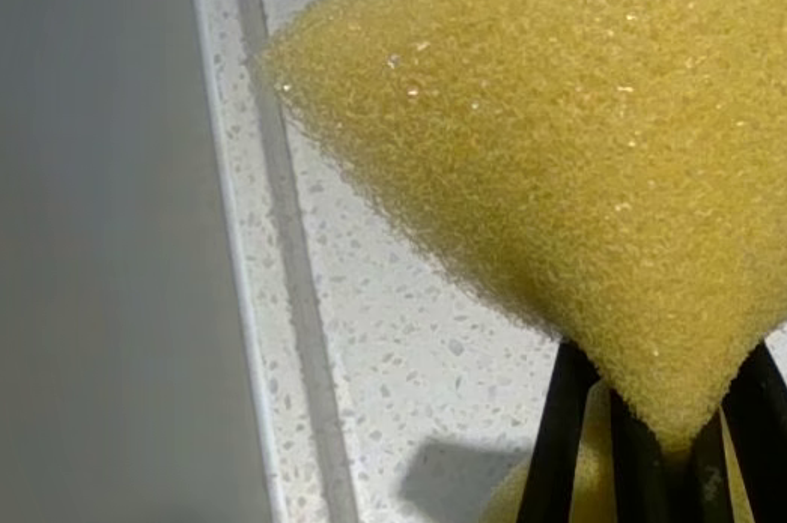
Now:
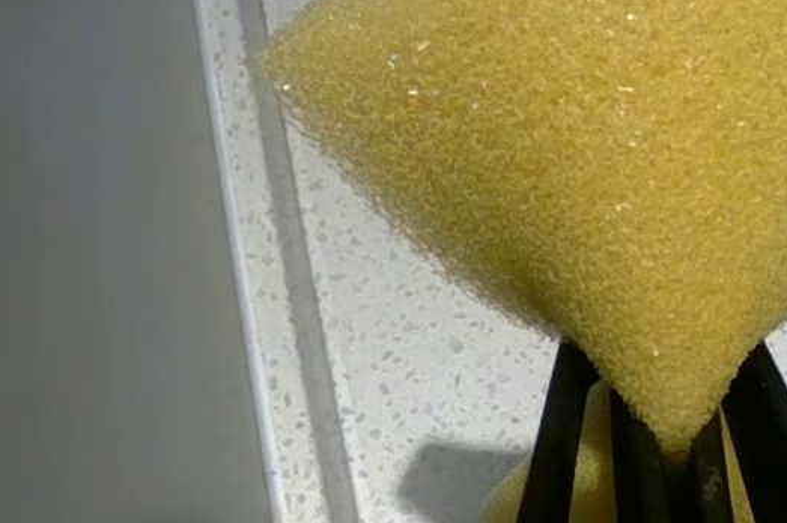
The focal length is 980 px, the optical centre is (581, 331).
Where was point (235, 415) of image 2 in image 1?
[235, 418]
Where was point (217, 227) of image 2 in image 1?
[217, 230]
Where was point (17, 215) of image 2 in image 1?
[16, 219]
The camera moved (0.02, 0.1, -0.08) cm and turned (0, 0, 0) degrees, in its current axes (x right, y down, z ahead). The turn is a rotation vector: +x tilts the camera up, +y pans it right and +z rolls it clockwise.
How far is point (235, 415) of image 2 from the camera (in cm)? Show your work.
Same point in image 1: (235, 418)
Lens distortion: small
With the camera's turn undone = (235, 418) rotated by (0, 0, 0) degrees = (235, 418)
Shift in y = 418 - 415 = 3 px, too small to triangulate
Depth by eye ~ 26.2 cm
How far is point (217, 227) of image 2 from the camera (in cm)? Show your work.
Same point in image 1: (217, 230)
Lens distortion: small
With the camera's turn undone = (217, 230) rotated by (0, 0, 0) degrees = (217, 230)
Shift in y = 230 - 227 = 3 px, too small to triangulate
Depth by eye ~ 28.9 cm
